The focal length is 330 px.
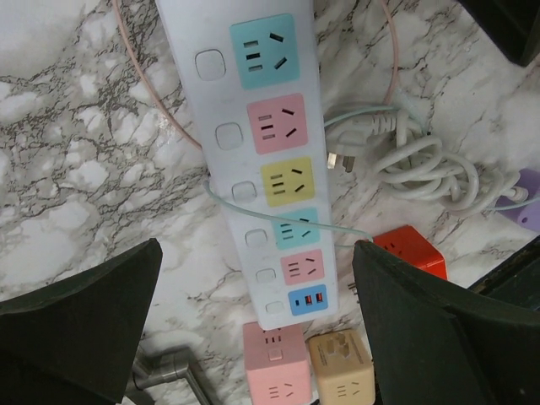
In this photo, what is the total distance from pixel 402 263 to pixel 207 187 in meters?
0.179

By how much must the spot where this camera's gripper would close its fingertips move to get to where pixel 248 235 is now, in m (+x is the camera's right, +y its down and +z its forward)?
(-0.011, 0.003, 0.098)

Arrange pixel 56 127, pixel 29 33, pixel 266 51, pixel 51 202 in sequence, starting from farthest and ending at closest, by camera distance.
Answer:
pixel 51 202, pixel 56 127, pixel 29 33, pixel 266 51

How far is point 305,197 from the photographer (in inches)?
9.32

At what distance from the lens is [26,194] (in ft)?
0.877

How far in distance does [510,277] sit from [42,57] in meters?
0.487

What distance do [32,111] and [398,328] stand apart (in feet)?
0.924

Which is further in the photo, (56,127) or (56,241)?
(56,241)

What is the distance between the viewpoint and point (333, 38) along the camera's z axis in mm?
246

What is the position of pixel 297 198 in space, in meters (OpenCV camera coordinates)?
(0.018, -0.006, 0.236)

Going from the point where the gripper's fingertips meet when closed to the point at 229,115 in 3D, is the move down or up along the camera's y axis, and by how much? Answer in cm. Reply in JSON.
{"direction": "up", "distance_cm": 7.3}

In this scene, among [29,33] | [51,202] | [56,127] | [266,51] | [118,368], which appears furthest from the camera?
[51,202]

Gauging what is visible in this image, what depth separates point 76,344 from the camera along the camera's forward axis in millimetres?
84

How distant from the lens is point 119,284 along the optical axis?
108 mm

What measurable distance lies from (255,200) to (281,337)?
0.532 feet

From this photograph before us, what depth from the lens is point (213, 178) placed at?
0.219 meters

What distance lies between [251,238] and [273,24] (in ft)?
0.468

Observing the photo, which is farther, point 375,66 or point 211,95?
point 375,66

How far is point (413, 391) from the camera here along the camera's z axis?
0.088m

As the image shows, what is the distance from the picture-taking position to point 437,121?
28.1 centimetres

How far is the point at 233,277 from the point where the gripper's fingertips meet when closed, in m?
0.183

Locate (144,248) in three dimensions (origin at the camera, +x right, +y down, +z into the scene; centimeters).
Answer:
(-5.1, 1.7, 13.1)

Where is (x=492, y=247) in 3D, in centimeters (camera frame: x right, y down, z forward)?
(23.1, 4.3, 34.4)

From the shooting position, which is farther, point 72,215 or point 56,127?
point 72,215

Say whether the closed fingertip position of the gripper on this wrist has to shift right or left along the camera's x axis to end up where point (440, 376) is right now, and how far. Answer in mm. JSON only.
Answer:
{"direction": "right", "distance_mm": 45}

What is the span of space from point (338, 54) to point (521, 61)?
12.2cm

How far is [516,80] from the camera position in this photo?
0.898 feet
